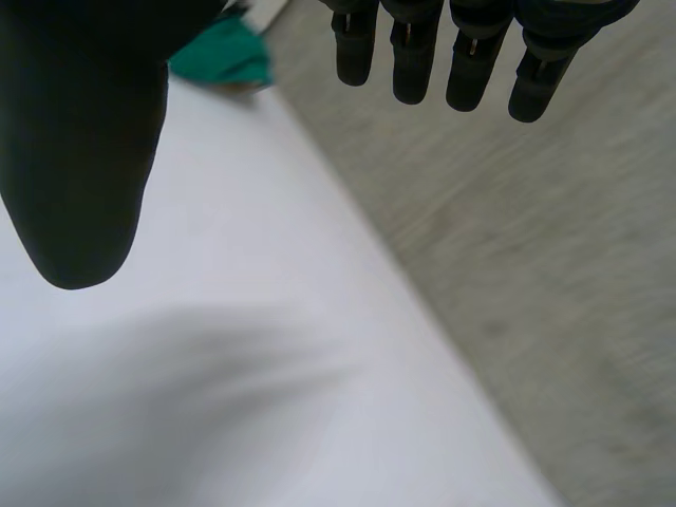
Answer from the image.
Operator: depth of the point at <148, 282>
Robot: 10.5 in
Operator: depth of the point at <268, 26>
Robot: 36.1 in
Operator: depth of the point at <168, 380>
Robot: 9.1 in
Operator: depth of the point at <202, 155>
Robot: 17.0 in
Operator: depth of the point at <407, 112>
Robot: 28.5 in
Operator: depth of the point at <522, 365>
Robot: 23.2 in
